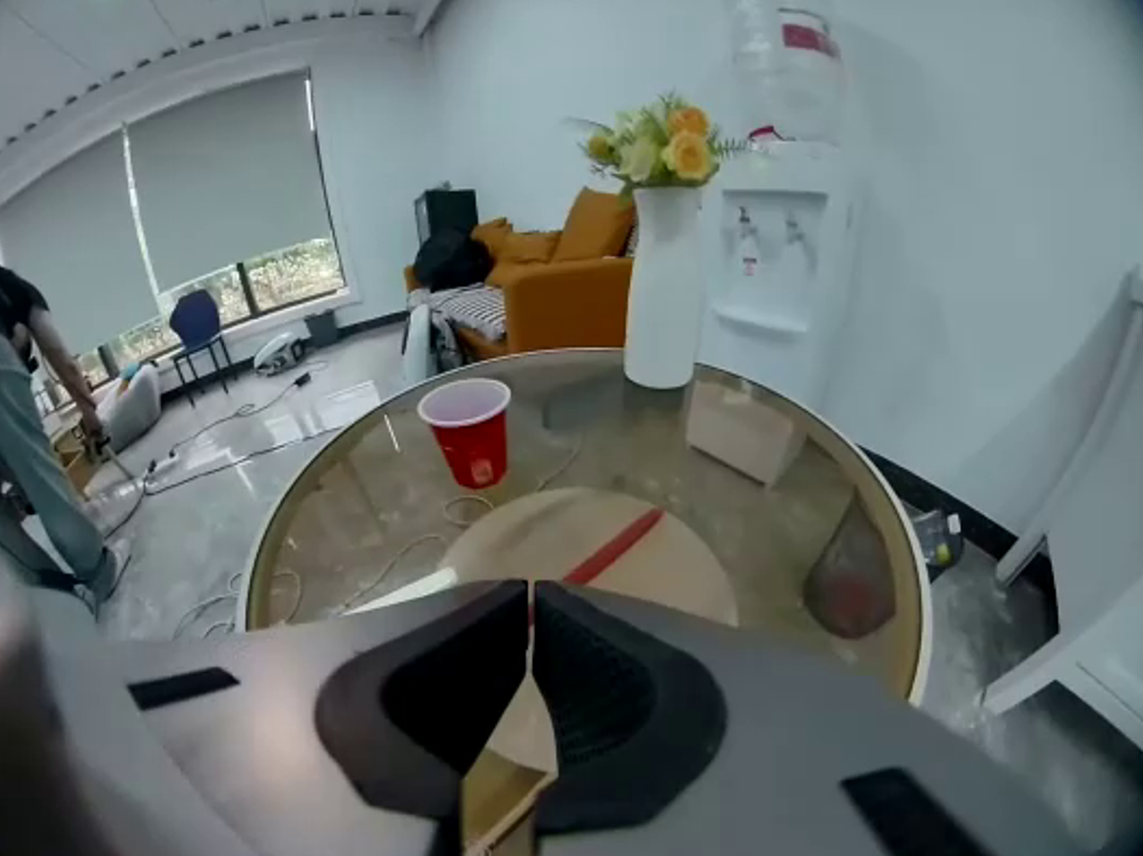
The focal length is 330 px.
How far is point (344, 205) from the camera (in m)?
2.330
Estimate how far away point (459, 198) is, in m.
2.196
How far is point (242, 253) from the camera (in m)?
2.146
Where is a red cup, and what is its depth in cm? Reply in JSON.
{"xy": [466, 429], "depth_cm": 23.6}
